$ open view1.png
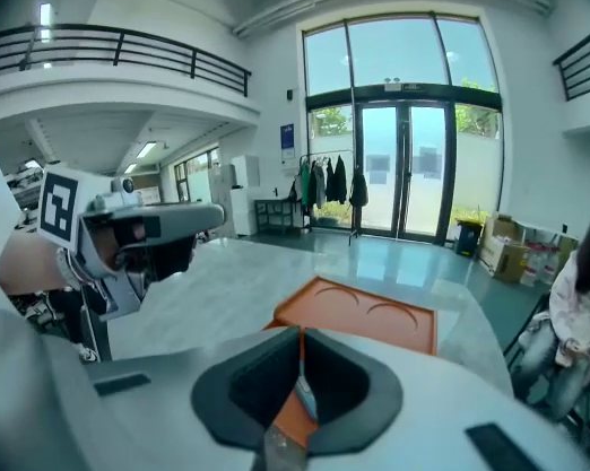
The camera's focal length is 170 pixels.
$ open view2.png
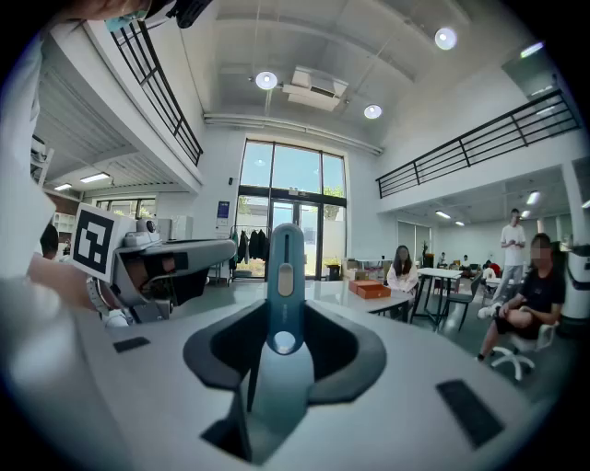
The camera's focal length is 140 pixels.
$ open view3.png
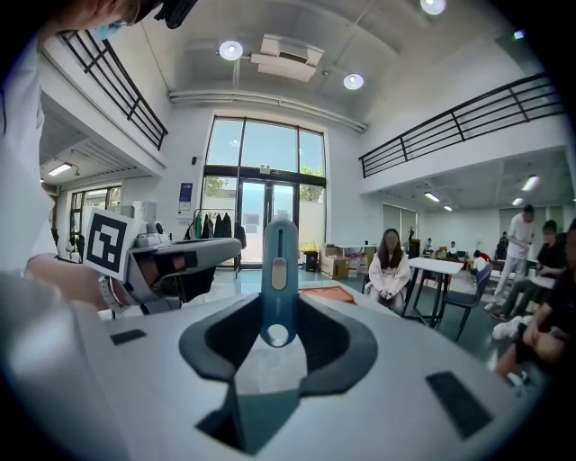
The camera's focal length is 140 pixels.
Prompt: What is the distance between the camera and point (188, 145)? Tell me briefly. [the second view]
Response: Somewhere near 2.57 metres.

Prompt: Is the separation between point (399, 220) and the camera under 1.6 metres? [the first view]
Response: nope

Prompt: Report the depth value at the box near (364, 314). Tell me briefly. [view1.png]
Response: Around 0.25 metres.

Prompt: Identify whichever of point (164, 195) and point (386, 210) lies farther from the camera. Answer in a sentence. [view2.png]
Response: Point (386, 210) is further.

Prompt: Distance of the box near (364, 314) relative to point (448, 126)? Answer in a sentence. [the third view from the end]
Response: It comes to 3.29 metres.

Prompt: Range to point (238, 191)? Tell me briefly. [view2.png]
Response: 3.59 metres, roughly.

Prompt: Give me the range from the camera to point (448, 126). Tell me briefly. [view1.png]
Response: Roughly 1.83 metres.

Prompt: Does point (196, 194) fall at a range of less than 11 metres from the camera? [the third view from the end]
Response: yep

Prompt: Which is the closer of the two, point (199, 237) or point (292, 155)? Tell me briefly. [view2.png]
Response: point (199, 237)

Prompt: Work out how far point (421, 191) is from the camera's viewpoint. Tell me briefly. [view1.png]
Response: Somewhere near 2.38 metres.

